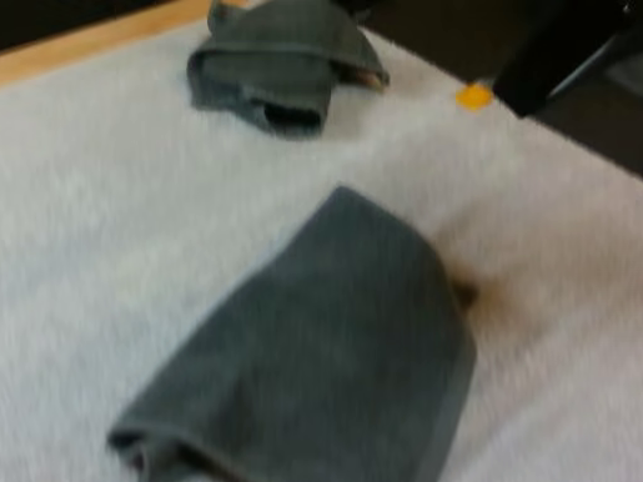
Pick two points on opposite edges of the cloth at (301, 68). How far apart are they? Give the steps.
Physical size ≈ 17.1 cm
Edges: (187, 68), (382, 68)
Size in pixels = 382 − 187 = 195 px
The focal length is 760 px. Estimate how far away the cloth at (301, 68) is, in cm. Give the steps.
Depth = focal length × physical size ÷ size in pixels = 760 × 17.1 ÷ 195 = 66.6 cm
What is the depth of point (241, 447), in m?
0.41
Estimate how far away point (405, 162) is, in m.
0.61
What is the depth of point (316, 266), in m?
0.48
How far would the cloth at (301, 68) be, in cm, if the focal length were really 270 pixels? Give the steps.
Depth = focal length × physical size ÷ size in pixels = 270 × 17.1 ÷ 195 = 23.7 cm
